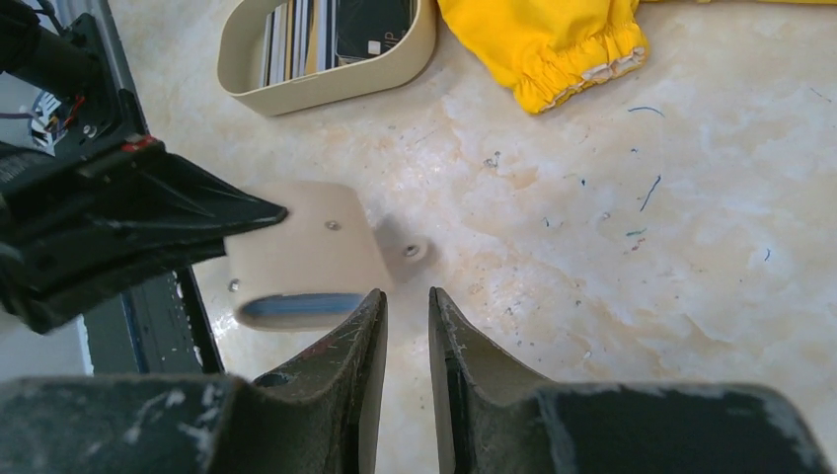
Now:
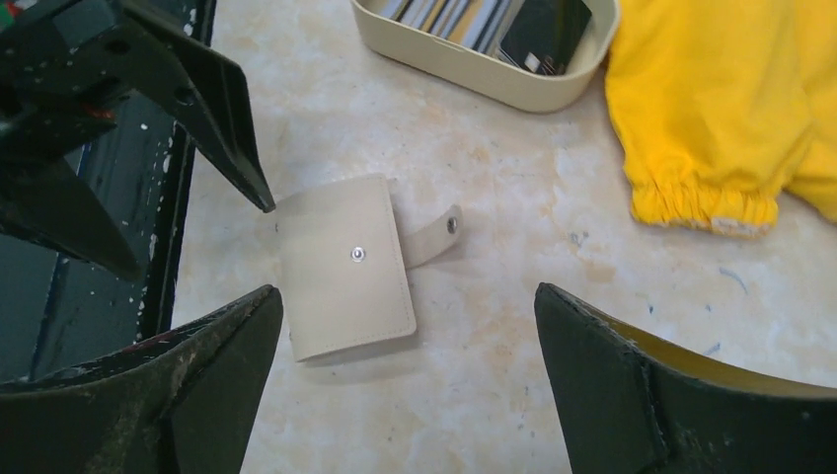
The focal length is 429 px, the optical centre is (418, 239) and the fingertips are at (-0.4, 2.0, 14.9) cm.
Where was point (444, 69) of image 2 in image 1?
[319, 97]
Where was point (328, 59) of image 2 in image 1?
[245, 144]
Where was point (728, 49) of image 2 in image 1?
out of view
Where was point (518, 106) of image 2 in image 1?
[393, 85]
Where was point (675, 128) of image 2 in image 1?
[521, 16]
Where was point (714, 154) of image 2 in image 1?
[547, 22]
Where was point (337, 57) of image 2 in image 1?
[250, 139]
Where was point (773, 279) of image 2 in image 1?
[682, 88]
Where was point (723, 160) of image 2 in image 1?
[557, 22]
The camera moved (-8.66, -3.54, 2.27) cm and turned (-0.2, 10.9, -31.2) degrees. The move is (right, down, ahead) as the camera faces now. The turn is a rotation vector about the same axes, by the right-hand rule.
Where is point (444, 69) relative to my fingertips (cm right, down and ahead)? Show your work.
In image 1: (319, 97)
Lens distortion: small
With the camera's turn undone = (319, 97) rotated by (0.2, -10.9, 31.2) degrees = (327, 35)
Shift in x = 327 - 444 = -117 px
Pixels from centre = 327 - 418 = -91 px
Depth = (focal length × move right - pixels from centre × move ahead) / shift = (429 × (-8.66) - (-91) × 2.27) / (-117) = (-3715.14 - (-206.57)) / (-117) = -3508.57 / (-117) = 30.0 cm
Right of the camera = (x - centre x) × depth / focal length = (444 - 418) × 30.0 / 429 = 1.8 cm
Down from the camera = (y - centre y) × depth / focal length = (69 - 239) × 30.0 / 429 = -11.9 cm
From the fingertips = (right, down, depth) - fingertips = (1.8, -11.9, 30.0) - (-0.4, 2.0, 14.9) = (2.2, -13.9, 15.1) cm
Between the fingers? no
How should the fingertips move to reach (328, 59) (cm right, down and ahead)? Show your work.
In image 1: (245, 144)
Lens distortion: small
With the camera's turn undone = (245, 144) rotated by (0.2, -10.9, 31.2) degrees = (230, 29)
Shift in x = 230 - 328 = -98 px
Pixels from centre = 230 - 418 = -188 px
Depth = (focal length × move right - pixels from centre × move ahead) / shift = (429 × (-8.66) - (-188) × 2.27) / (-98) = (-3715.14 - (-426.76)) / (-98) = -3288.38 / (-98) = 33.6 cm
Right of the camera ≈ -7.2 cm
Down from the camera ≈ -14.2 cm
From the fingertips = (right, down, depth) - fingertips = (-7.2, -14.2, 33.6) - (-0.4, 2.0, 14.9) = (-6.8, -16.2, 18.7) cm
Between the fingers? no
